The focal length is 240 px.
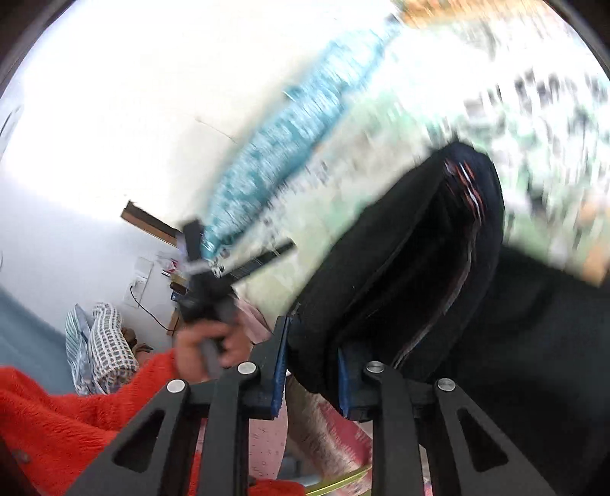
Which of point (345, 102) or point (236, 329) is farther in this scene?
point (345, 102)

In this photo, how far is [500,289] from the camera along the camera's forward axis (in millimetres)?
150

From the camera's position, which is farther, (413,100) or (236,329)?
(413,100)

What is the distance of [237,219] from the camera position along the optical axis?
714 millimetres

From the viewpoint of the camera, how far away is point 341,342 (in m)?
0.099

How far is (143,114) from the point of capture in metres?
0.656

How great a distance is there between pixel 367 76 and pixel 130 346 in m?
1.447

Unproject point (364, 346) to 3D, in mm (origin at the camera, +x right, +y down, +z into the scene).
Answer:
(24, 37, 96)

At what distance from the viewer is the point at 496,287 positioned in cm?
15.3

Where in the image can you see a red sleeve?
(95,411)

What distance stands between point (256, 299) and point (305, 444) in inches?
24.61

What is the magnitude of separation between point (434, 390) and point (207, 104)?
1104 millimetres

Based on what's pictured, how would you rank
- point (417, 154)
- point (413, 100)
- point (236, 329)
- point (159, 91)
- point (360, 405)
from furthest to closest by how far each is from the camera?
point (159, 91)
point (413, 100)
point (417, 154)
point (236, 329)
point (360, 405)

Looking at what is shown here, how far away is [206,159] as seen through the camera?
2.711 feet

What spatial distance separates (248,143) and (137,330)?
3.193 ft

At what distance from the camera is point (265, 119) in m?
0.889

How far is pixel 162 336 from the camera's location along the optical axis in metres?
0.910

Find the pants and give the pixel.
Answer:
(412, 275)

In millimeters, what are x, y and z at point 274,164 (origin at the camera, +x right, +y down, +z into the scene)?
(-109, -314, 706)
